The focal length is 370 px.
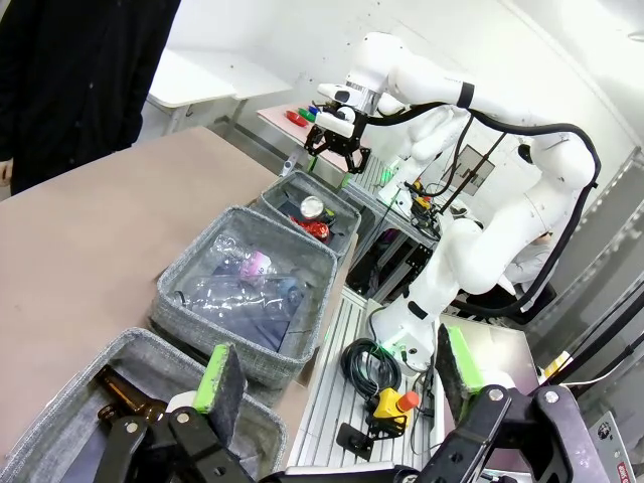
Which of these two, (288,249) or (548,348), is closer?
(288,249)

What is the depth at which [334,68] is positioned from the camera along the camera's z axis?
306.8 cm

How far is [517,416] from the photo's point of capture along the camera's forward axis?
0.09 m

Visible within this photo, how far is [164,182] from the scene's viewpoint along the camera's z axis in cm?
73.1

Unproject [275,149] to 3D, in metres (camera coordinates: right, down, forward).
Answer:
(-0.459, -0.955, 3.476)

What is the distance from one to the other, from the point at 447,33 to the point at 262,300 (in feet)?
9.87

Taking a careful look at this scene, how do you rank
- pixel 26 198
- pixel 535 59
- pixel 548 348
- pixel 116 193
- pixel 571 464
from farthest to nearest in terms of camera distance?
pixel 535 59 → pixel 548 348 → pixel 116 193 → pixel 26 198 → pixel 571 464

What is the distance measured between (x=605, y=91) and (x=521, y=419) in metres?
3.59

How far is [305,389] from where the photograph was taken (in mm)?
551

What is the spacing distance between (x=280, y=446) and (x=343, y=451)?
346 millimetres

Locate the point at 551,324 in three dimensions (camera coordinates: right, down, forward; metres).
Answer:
(1.742, 0.588, 2.346)

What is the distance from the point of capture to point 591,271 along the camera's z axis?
2277 mm

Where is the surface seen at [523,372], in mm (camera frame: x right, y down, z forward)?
(665, 415, 1028)

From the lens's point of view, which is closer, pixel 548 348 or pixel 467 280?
pixel 467 280

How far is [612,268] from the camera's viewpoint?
207.3 cm

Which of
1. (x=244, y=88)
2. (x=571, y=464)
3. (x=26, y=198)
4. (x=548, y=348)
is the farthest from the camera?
(x=548, y=348)

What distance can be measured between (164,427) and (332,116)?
0.66m

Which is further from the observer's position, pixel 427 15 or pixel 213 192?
pixel 427 15

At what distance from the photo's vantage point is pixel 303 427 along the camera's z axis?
2.108 ft

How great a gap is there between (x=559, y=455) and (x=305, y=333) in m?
0.50

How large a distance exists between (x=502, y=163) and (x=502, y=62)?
0.90m

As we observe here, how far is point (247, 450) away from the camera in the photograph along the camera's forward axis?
1.309 feet

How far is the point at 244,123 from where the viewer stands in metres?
3.41
